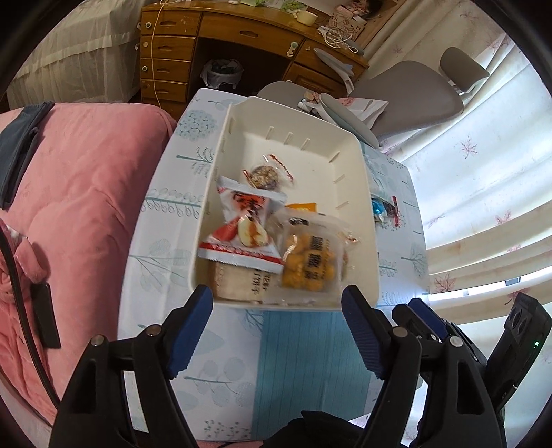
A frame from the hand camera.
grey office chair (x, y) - 414,93
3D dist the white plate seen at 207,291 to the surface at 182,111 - Not visible.
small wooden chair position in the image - Can't see any small wooden chair.
